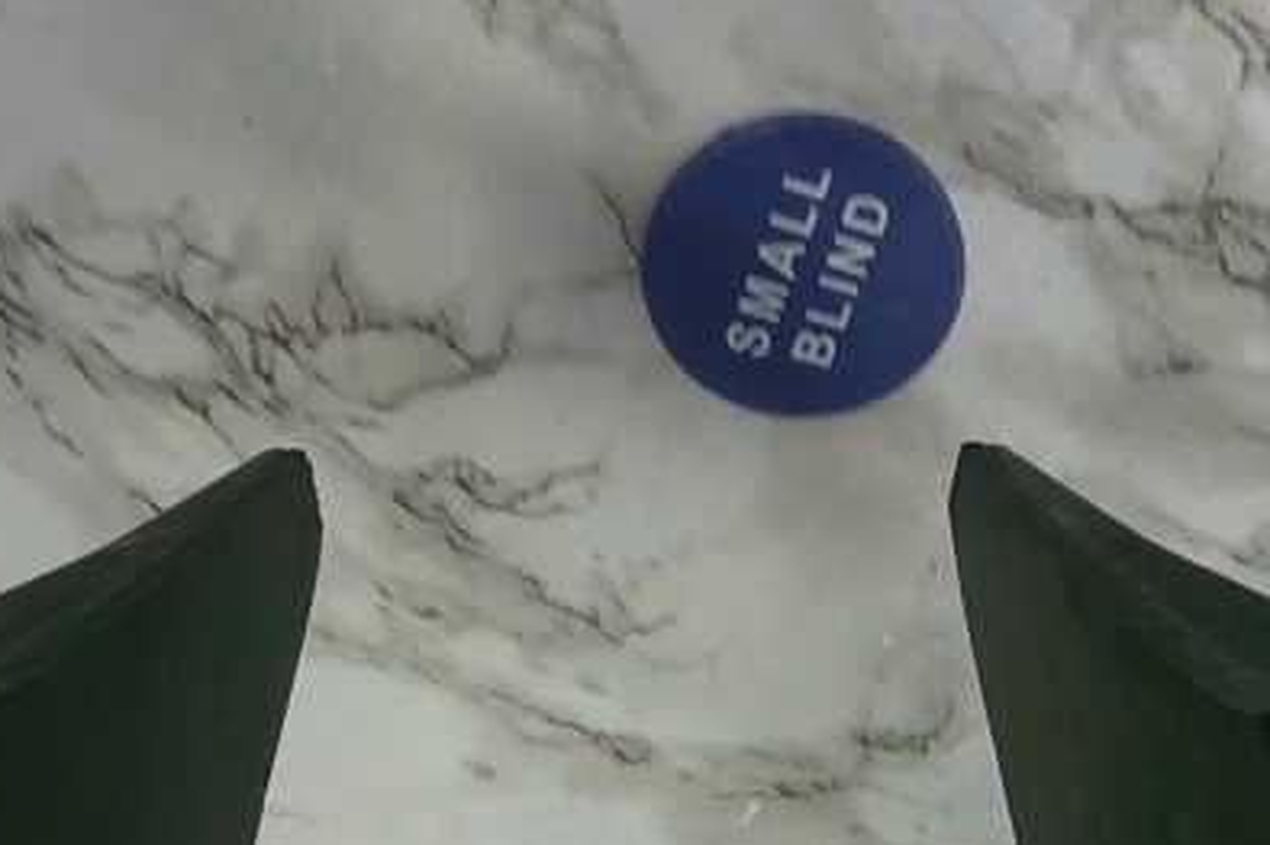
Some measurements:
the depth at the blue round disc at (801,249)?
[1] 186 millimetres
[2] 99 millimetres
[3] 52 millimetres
[1] 186 millimetres
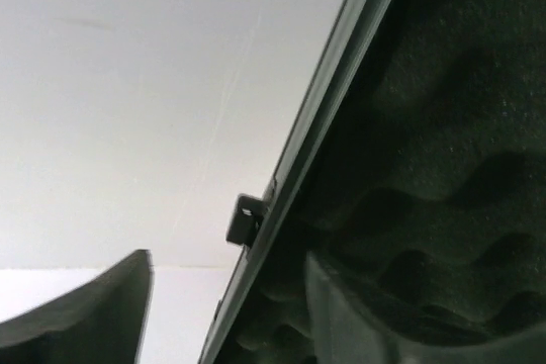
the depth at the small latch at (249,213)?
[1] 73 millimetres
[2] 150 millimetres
[2] 150 millimetres
